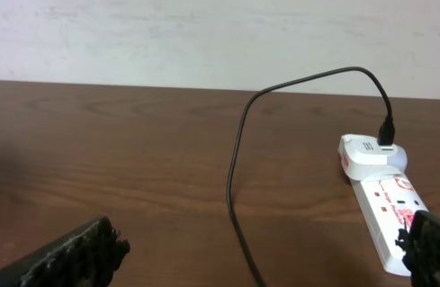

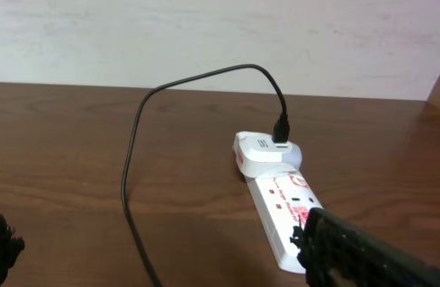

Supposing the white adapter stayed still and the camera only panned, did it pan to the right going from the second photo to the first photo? no
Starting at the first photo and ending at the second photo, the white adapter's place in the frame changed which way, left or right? left
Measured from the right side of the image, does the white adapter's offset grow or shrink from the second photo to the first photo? shrink
